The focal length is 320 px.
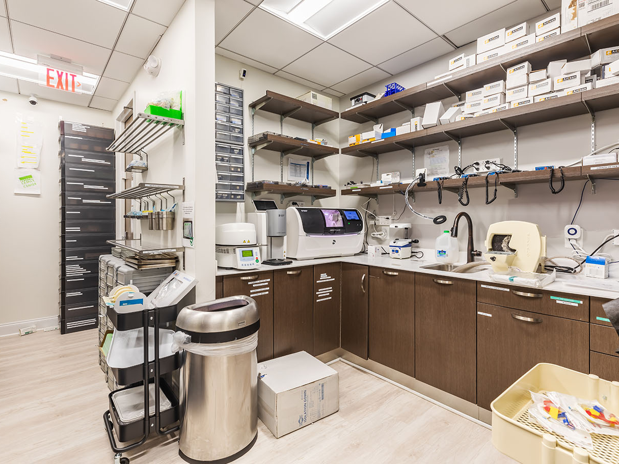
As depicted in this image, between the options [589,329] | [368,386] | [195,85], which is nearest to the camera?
[589,329]

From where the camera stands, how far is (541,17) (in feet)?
7.89

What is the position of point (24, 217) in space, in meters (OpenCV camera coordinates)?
(-3.27, -0.16, 3.74)

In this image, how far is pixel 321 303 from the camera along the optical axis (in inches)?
111

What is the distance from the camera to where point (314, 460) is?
5.72 feet

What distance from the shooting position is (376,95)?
3.40 metres

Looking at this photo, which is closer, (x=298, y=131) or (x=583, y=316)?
(x=583, y=316)

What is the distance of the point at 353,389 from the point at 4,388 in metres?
2.65

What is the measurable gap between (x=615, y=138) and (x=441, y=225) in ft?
4.27

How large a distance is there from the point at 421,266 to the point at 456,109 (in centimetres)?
130

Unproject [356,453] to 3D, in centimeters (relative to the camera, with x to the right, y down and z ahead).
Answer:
(26, 123, 179)

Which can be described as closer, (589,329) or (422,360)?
(589,329)

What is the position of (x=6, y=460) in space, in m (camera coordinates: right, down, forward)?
(-1.61, 1.22, 1.74)

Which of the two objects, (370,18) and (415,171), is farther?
(415,171)

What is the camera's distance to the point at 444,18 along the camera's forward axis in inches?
97.1

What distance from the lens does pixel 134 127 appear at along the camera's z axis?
2.45 meters

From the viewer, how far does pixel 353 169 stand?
3.84 m

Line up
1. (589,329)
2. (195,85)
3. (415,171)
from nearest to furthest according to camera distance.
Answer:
(589,329)
(195,85)
(415,171)

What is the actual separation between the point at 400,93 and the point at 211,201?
6.27 ft

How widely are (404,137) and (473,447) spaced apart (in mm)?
2305

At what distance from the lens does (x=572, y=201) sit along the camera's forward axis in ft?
7.36

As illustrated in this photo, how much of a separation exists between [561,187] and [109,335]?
3275 millimetres

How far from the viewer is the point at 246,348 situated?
1792mm
